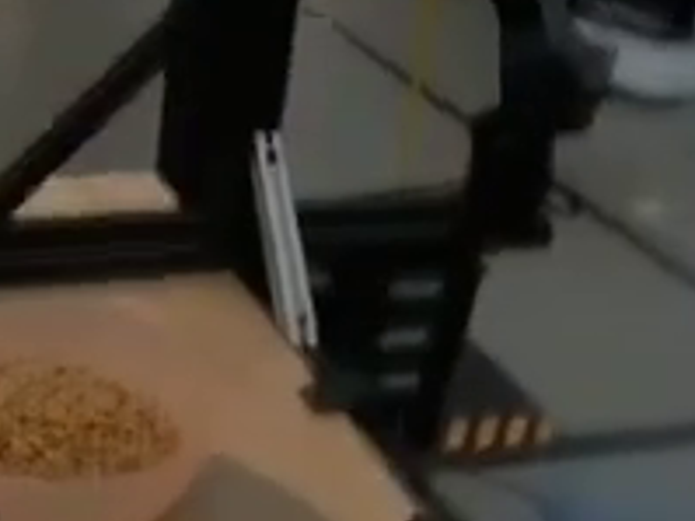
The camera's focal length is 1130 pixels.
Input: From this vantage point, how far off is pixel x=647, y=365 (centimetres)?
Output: about 280 centimetres
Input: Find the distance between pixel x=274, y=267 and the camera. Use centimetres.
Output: about 81 centimetres
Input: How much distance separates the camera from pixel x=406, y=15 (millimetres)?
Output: about 4287 millimetres
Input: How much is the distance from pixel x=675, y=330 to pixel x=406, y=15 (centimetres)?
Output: about 177 centimetres
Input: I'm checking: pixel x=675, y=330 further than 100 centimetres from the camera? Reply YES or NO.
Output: YES
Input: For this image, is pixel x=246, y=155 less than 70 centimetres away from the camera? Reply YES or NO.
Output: NO
